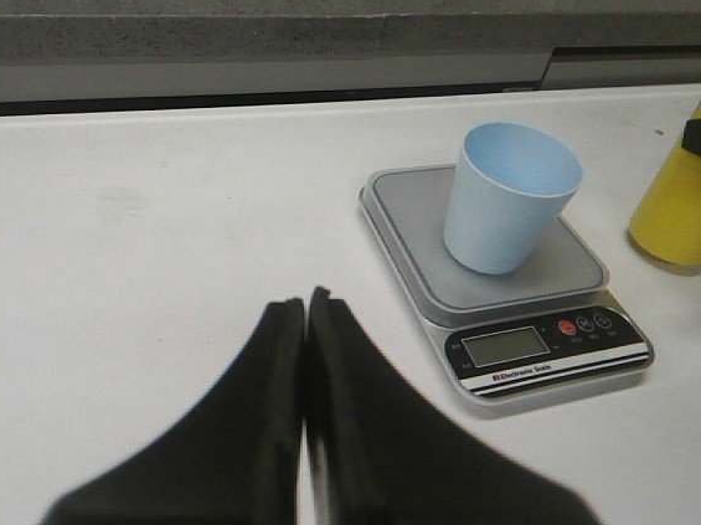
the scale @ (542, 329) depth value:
40.5 cm
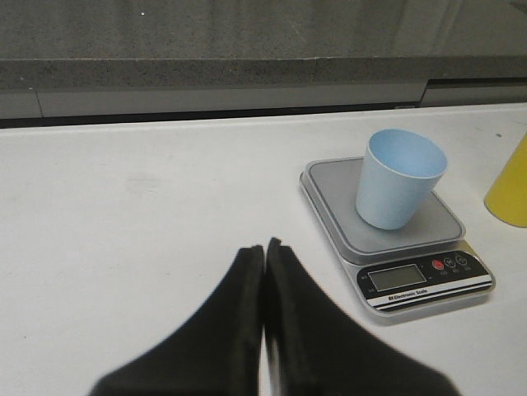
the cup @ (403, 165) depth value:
42.2 cm
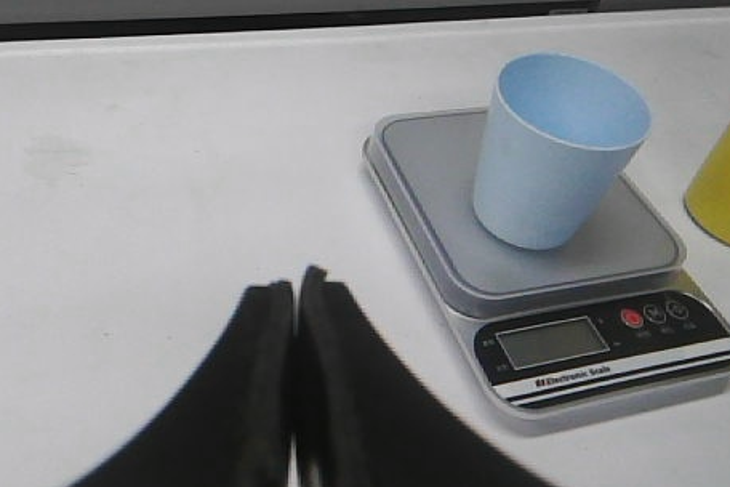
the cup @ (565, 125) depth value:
42.1 cm
